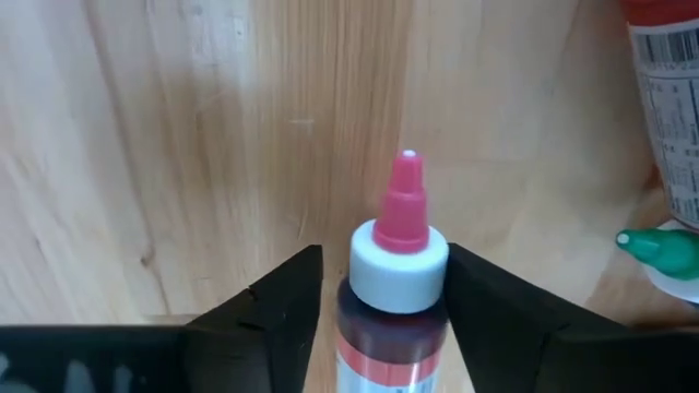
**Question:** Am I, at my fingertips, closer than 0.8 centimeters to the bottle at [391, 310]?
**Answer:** no

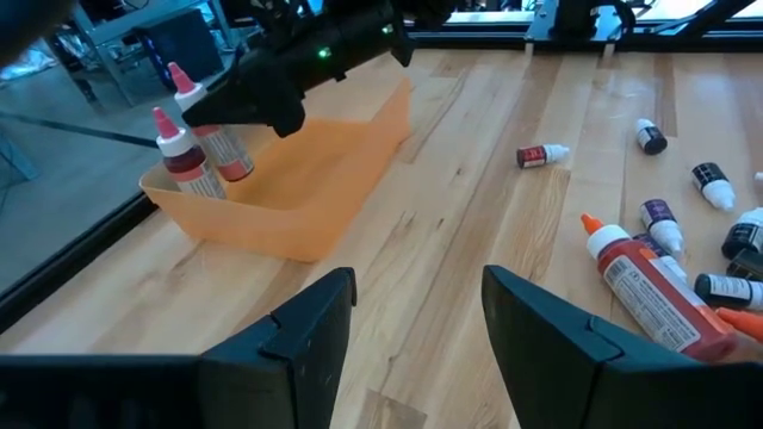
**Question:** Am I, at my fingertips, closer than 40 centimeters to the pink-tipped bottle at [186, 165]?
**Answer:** yes

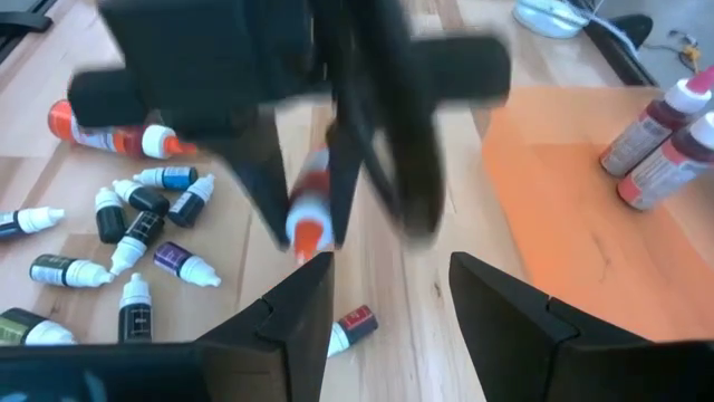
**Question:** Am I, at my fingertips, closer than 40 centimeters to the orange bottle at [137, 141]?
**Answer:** yes

